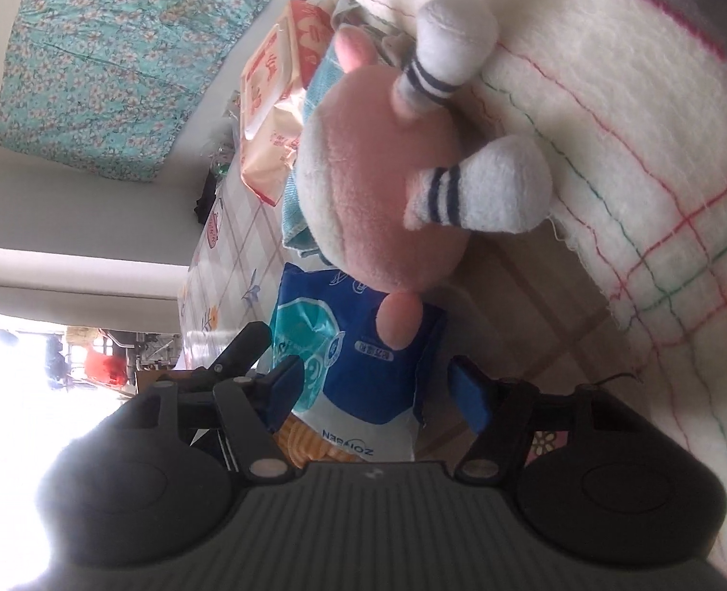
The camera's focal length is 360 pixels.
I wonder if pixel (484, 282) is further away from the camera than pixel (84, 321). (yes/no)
no
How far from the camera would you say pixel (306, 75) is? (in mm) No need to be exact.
About 205 mm from the camera.
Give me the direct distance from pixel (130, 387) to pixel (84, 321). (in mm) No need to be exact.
Close to 933 mm.
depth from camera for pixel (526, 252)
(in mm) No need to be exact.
142 mm from the camera.
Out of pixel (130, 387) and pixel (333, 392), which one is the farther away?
The farther one is pixel (130, 387).
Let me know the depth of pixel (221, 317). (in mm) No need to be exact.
Approximately 450 mm.
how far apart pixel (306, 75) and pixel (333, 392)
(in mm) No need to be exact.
Just about 195 mm.
